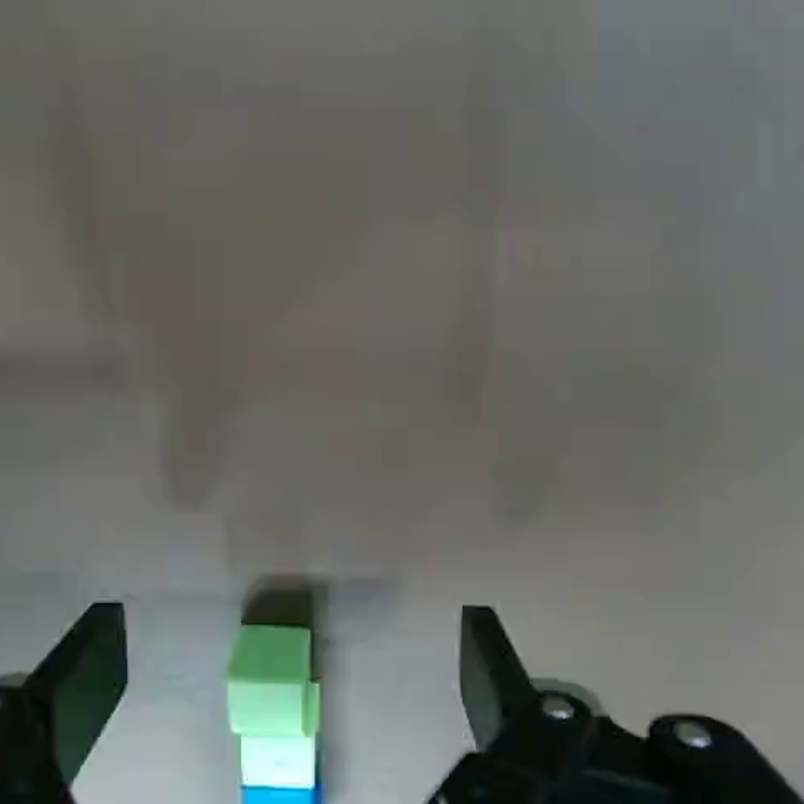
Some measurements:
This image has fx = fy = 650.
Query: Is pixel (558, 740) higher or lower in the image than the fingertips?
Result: In the image, pixel (558, 740) appears lower than the fingertips.
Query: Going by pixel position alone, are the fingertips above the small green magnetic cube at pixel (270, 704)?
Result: Yes.
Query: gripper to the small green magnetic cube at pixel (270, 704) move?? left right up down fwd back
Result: That's 0.3in left, 0.9in down and 0.0in forward.
